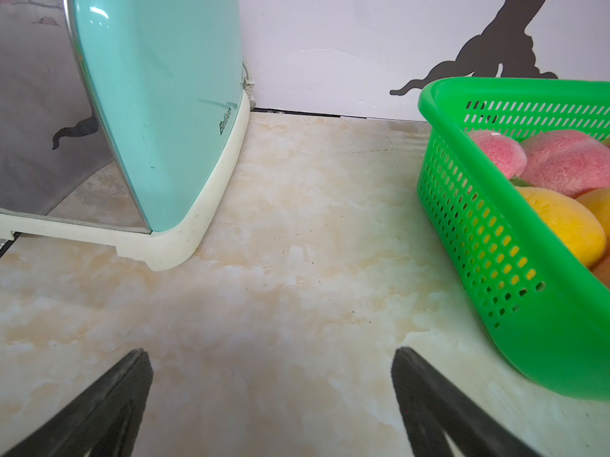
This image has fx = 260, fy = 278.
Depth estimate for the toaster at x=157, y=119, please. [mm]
About 142 millimetres from the camera.

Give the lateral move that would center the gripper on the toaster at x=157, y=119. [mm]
Best guess: 61 millimetres to the left.

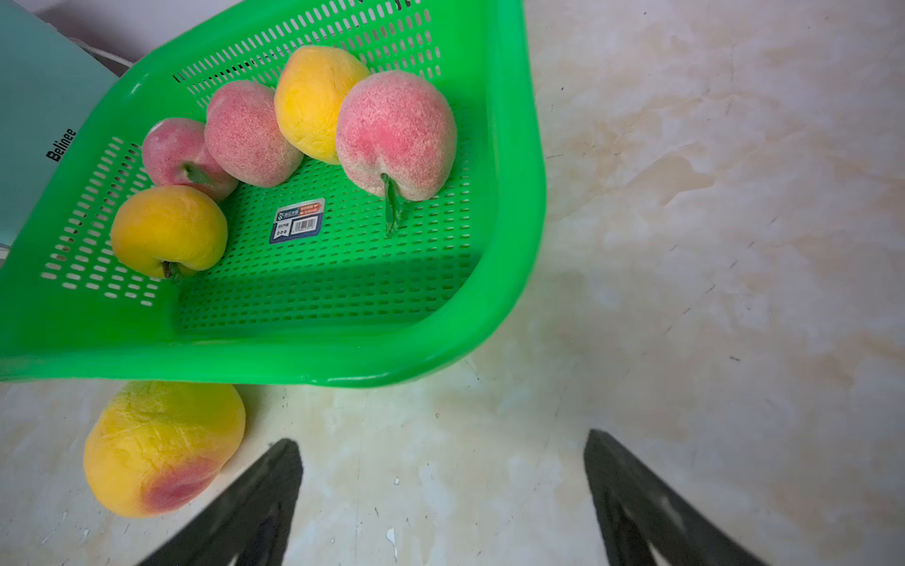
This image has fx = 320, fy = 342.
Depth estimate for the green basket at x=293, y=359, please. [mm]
About 126 millimetres from the camera.

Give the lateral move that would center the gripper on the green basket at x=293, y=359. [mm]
Best guess: 60 millimetres to the left.

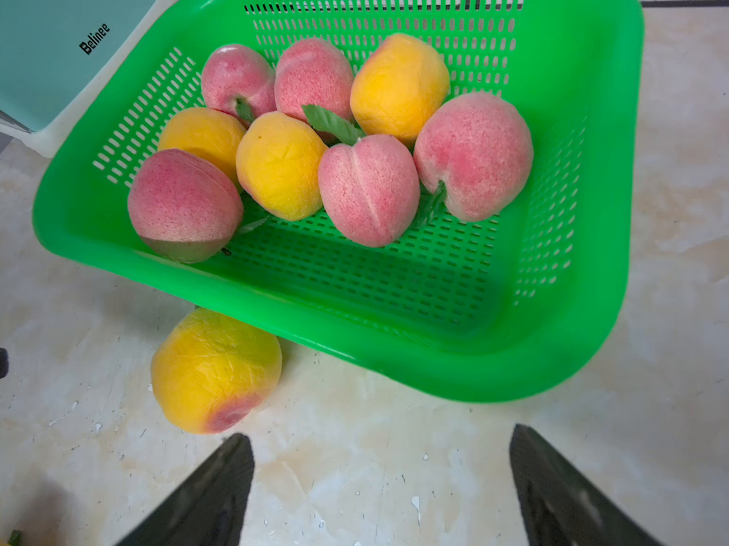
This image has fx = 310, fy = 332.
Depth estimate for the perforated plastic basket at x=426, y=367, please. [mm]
About 137 millimetres from the camera.

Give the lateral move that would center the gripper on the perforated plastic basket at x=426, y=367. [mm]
Best guess: 19 millimetres to the right.

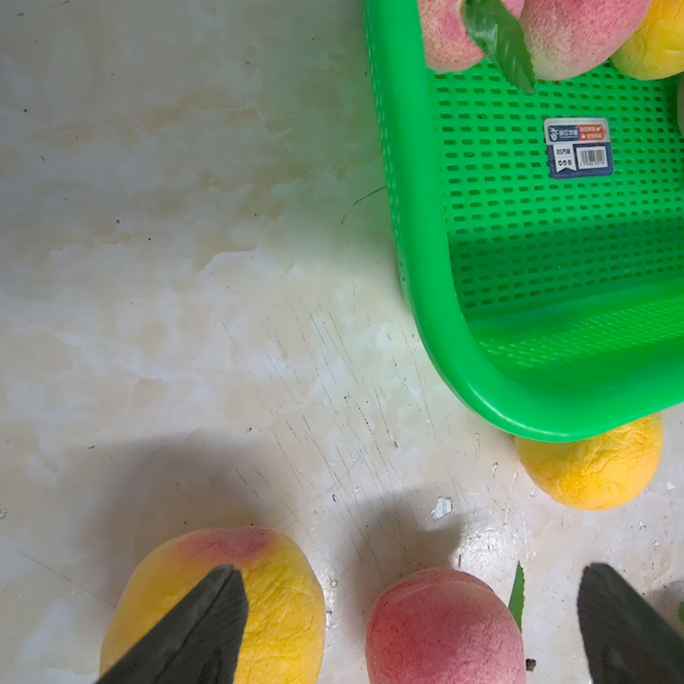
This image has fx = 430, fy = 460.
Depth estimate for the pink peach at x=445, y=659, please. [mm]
About 179 millimetres from the camera.

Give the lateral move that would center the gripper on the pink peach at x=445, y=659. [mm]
Best guess: 17 millimetres to the right.

